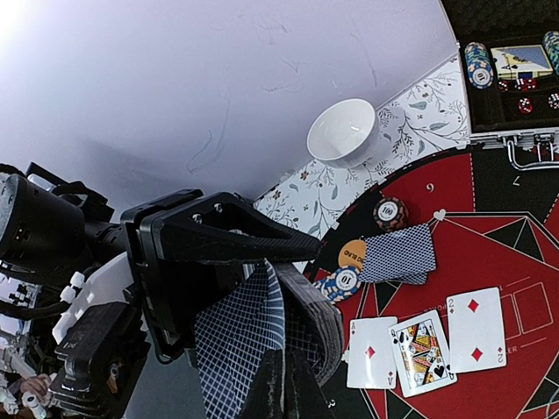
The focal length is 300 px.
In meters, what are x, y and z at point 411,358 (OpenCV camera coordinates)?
(0.143, 0.162, 0.276)

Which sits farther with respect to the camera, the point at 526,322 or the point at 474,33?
the point at 474,33

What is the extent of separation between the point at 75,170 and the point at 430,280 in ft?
2.110

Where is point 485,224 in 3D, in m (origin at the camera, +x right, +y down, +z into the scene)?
(0.238, 0.018, 0.289)

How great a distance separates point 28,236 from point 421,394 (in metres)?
0.368

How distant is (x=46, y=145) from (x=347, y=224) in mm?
574

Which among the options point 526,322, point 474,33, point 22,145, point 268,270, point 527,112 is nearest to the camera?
point 268,270

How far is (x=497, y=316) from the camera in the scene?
23.8cm

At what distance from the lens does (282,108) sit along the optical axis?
0.517 m

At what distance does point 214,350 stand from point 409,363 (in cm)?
23.8

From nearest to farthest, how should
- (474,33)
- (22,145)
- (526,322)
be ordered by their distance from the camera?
(526,322) → (474,33) → (22,145)

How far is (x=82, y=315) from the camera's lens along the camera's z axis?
10.8 centimetres

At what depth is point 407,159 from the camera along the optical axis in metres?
0.404

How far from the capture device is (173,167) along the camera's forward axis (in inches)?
22.19

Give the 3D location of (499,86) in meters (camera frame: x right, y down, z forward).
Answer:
(0.315, -0.176, 0.322)

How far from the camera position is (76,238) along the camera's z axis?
0.166 m

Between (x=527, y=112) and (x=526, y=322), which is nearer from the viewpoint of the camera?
(x=526, y=322)

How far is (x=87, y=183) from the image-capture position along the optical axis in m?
0.540

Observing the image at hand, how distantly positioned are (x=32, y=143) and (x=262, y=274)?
58.8 cm

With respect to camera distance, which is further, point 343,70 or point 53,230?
point 343,70

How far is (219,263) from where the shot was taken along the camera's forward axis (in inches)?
5.42

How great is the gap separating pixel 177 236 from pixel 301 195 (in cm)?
38.4

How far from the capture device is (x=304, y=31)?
424 millimetres
